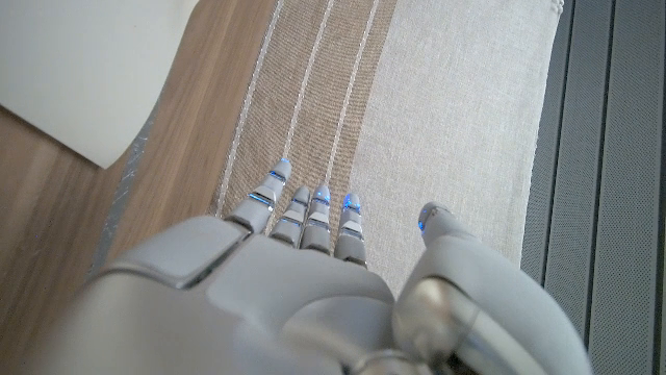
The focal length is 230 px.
Seen from the camera, the surface at <568, 266> lies at a depth of 53.4 centimeters.
The surface at <82, 64> has a depth from the camera of 19.2 centimeters.
The surface at <122, 50> sits 22.5 centimeters from the camera.
The surface at <137, 19> lies at roughly 23.3 centimeters from the camera.
